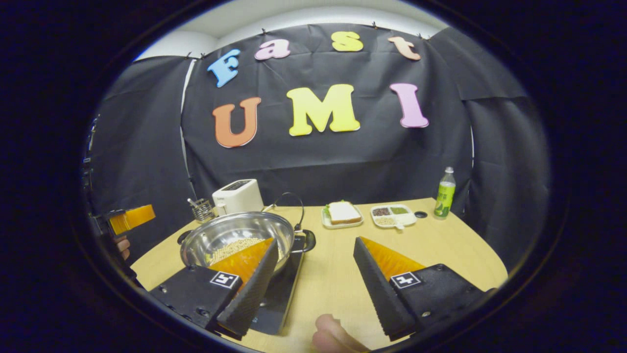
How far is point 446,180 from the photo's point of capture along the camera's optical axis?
0.399 m

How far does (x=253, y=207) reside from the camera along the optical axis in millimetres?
629

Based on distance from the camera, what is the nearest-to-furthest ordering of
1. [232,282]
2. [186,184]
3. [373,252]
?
[232,282]
[373,252]
[186,184]

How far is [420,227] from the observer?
429mm

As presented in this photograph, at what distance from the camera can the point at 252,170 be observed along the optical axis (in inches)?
31.80

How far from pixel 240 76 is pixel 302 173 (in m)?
0.798

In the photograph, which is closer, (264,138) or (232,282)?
(232,282)

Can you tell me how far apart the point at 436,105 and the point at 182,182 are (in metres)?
1.602

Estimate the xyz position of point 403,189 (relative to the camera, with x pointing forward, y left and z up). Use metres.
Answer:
(0.768, -0.492, -0.062)

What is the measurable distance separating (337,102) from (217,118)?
685 millimetres

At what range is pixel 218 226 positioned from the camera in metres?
0.359

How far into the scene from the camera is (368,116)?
0.718m

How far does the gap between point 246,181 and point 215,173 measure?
11.26 inches

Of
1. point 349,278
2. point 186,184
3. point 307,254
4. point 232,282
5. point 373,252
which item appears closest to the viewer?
point 232,282

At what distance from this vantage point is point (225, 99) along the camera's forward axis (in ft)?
2.307

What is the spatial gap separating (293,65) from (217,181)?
0.906 m

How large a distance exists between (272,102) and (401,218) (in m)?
0.882

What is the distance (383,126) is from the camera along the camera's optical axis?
71.4 centimetres

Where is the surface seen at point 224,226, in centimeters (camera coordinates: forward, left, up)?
(37.0, 25.1, -14.8)

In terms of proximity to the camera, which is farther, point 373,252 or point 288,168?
point 288,168

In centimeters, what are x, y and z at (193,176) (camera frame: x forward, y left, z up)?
(76.1, 75.0, 2.7)

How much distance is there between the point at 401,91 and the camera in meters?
0.636

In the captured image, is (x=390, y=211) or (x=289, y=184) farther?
(x=289, y=184)
